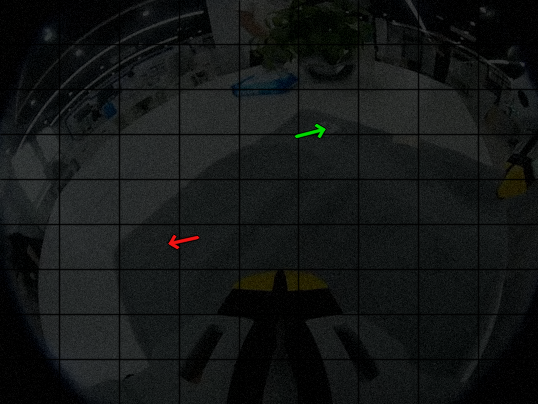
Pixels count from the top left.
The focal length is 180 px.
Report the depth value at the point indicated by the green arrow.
9.7 inches

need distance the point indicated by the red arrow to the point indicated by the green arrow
9.8 inches

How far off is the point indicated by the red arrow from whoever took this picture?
6.0 inches

